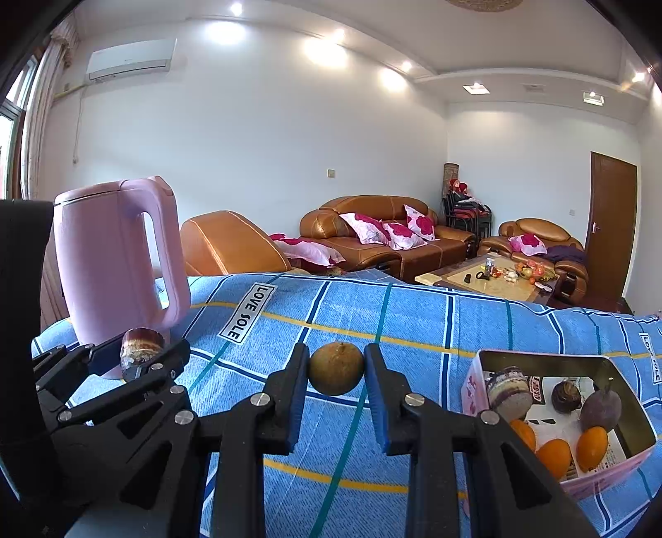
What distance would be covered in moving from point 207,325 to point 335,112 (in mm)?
2791

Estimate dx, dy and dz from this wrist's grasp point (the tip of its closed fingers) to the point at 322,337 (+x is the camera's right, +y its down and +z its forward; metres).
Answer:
(-0.013, 0.019, 0.137)

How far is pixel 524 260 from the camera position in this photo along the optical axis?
2124 mm

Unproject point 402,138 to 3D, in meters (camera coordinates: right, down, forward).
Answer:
(0.947, -2.019, 2.993)

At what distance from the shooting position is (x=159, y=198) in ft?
0.601

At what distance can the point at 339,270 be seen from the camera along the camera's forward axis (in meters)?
1.578

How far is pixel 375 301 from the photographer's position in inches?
11.49

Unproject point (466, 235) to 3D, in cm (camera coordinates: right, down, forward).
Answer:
(173.2, -64.4, 295.1)

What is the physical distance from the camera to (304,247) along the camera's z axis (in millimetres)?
1384

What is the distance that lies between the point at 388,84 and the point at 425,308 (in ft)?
11.918

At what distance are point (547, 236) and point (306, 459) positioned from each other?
146.16 inches

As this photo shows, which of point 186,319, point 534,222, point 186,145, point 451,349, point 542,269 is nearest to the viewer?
point 451,349

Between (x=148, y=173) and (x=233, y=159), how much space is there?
75.9cm

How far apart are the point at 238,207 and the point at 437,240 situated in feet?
7.030

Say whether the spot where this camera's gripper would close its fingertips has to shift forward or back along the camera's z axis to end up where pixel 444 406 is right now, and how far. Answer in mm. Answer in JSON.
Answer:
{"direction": "forward", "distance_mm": 69}

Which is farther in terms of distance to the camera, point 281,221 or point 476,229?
point 476,229

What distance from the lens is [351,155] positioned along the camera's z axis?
2.593 metres

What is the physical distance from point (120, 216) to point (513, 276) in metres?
1.908

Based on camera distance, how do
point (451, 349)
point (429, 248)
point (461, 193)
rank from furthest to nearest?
point (461, 193) → point (429, 248) → point (451, 349)

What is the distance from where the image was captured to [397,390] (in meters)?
0.084

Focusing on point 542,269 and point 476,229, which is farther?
point 476,229

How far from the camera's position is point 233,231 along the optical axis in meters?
1.034

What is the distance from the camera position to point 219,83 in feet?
5.001

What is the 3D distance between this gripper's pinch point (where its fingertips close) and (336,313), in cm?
15.8

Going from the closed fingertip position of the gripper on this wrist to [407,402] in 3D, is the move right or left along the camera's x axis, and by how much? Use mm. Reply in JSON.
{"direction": "right", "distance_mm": 23}

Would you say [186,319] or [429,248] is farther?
[429,248]

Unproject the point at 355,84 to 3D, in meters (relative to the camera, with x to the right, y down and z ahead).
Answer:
(0.257, -2.384, 2.317)
